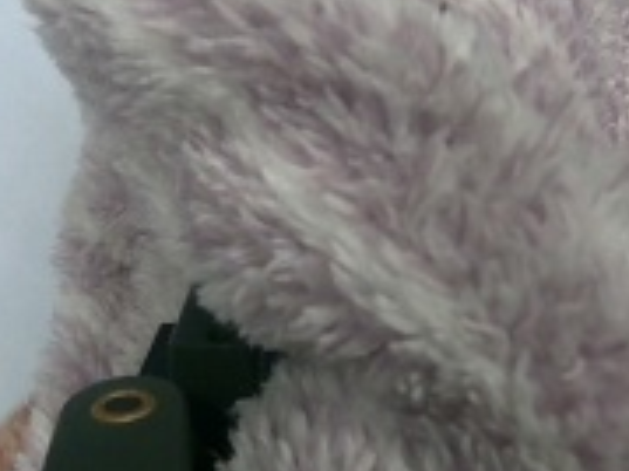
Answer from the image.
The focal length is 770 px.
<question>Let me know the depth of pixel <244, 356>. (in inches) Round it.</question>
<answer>3 inches</answer>
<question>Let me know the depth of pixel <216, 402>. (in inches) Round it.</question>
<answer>3 inches</answer>
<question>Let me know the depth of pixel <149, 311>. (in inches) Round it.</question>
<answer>3 inches</answer>
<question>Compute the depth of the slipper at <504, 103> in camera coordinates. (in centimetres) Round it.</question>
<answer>6 centimetres</answer>
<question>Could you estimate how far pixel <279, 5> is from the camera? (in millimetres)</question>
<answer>63 millimetres</answer>
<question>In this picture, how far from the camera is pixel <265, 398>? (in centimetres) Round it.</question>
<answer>7 centimetres</answer>
